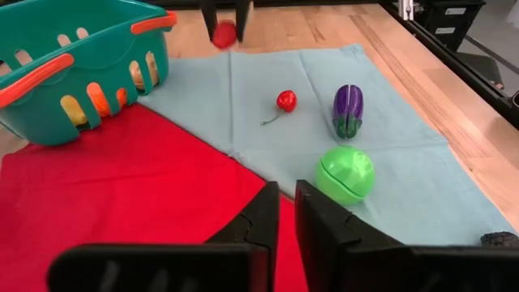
> If the gripper moved a little to the left in this view, would it get closer to the purple eggplant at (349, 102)?
no
> Hit the purple eggplant from its left side, as seen in the image: would it move toward the picture's middle?
no
